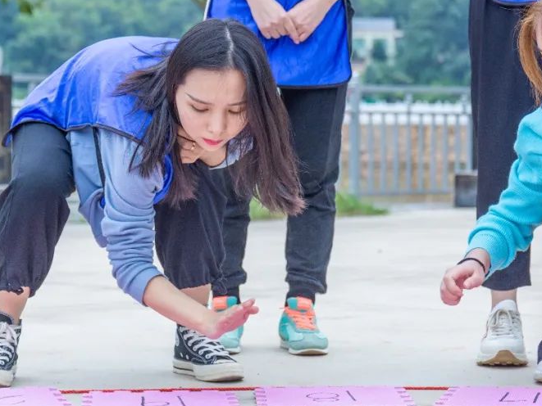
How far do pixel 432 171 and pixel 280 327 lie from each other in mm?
8516

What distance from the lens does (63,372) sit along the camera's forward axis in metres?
2.73

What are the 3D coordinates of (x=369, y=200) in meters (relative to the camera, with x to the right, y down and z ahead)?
(0.88, -0.03, 11.03)

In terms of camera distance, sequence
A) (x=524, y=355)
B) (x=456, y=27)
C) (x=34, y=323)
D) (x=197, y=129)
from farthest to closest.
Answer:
(x=456, y=27) > (x=34, y=323) > (x=524, y=355) > (x=197, y=129)

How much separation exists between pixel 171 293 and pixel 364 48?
120 feet

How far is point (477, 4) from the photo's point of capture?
3036 mm

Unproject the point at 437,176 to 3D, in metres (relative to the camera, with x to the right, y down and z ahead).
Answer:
(1.74, -0.28, 12.89)

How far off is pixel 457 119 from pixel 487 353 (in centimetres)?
908

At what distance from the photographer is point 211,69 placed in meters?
2.34

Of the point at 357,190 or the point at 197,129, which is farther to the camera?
the point at 357,190

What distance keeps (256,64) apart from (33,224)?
569 mm

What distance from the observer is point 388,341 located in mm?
3190

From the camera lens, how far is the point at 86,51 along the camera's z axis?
2.70 metres

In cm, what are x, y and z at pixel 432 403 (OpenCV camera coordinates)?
(31, 38, 234)

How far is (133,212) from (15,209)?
285 millimetres

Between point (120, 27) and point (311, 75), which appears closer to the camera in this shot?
point (311, 75)

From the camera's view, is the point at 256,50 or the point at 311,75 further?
the point at 311,75

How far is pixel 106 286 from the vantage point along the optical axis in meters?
4.49

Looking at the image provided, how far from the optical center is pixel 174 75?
7.85ft

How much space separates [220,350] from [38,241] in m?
0.47

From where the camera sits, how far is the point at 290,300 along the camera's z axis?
3140 mm

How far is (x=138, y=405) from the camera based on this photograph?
2.30 meters

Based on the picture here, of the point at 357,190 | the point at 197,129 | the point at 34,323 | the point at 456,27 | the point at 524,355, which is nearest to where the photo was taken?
the point at 197,129
